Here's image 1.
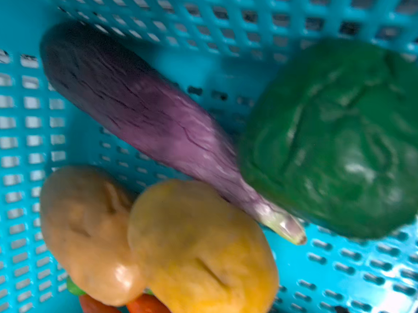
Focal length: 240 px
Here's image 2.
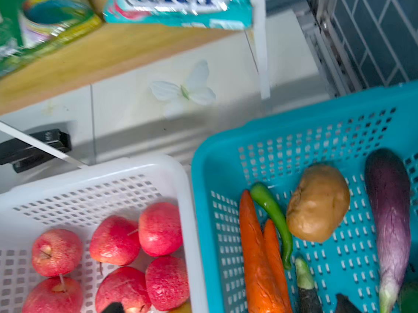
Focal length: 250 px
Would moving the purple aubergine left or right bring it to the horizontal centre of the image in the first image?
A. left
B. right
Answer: B
